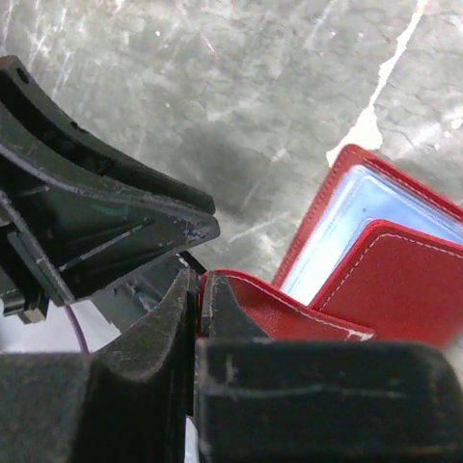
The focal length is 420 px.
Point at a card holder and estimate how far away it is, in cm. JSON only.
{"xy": [397, 265], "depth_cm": 15.8}
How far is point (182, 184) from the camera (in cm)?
21.7
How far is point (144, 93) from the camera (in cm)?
28.9
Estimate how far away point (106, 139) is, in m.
0.332
